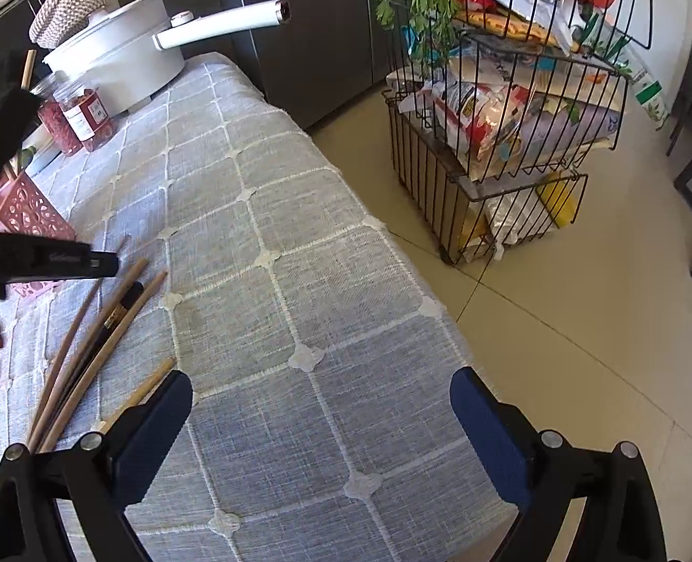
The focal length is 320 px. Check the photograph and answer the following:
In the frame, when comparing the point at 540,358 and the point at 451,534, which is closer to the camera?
the point at 451,534

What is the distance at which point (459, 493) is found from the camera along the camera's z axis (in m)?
0.121

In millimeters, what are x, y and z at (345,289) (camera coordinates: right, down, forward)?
(0, 5, 185)

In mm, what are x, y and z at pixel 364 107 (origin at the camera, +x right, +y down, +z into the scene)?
(63, -523, 867)

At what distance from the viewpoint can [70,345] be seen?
0.591 feet

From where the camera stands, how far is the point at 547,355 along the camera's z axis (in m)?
0.479

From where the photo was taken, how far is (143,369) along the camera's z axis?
0.167 metres

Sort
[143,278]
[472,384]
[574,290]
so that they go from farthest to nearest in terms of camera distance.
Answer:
[574,290] → [143,278] → [472,384]

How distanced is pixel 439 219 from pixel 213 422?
46.6 centimetres

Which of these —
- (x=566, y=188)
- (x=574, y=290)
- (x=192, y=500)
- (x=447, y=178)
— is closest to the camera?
(x=192, y=500)

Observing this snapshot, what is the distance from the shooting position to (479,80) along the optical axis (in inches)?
11.27

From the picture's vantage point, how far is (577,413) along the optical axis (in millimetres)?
423

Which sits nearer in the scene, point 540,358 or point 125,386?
point 125,386

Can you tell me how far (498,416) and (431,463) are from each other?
73mm

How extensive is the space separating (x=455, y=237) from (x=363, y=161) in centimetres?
36.5

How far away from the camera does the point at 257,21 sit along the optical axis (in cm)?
31.5

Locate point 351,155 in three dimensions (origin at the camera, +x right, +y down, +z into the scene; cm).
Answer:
(1.6, -31.2, 75.1)

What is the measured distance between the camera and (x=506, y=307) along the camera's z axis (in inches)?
20.79

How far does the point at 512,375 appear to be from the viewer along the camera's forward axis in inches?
18.68

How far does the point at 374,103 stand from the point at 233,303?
90.4 centimetres

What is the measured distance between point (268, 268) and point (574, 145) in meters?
0.440

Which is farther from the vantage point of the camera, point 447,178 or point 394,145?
point 394,145

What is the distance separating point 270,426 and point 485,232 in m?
0.472
